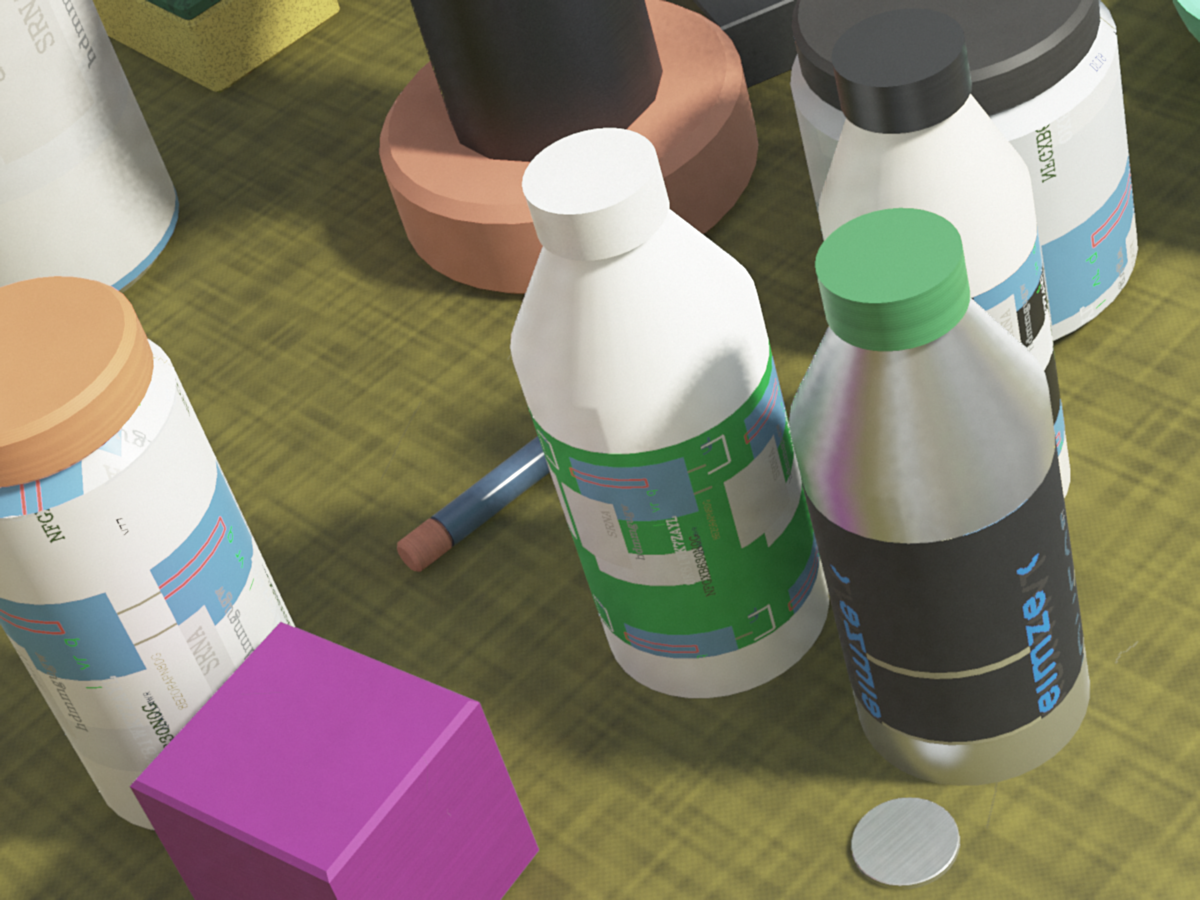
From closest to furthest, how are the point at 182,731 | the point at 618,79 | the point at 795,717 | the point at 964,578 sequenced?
the point at 964,578 < the point at 182,731 < the point at 795,717 < the point at 618,79

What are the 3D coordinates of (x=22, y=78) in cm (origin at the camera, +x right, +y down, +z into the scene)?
(-17.3, -11.1, 71.4)

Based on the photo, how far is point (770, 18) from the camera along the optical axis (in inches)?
30.13

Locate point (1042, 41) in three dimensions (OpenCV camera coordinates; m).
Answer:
(0.111, -0.102, 0.595)

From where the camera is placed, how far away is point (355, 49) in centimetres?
85.3

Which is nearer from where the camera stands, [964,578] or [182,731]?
[964,578]

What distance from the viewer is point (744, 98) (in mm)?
731

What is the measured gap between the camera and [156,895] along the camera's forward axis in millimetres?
587

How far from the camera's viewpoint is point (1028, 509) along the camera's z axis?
504mm

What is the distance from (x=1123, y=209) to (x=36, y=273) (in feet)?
1.105

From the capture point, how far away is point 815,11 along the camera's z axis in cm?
62.8

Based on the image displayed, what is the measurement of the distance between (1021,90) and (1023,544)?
0.144 m

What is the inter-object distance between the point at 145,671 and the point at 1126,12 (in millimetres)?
394

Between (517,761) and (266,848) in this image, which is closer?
(266,848)

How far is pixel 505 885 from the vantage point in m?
0.560

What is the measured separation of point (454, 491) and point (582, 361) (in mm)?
151

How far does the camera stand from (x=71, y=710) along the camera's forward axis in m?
0.567
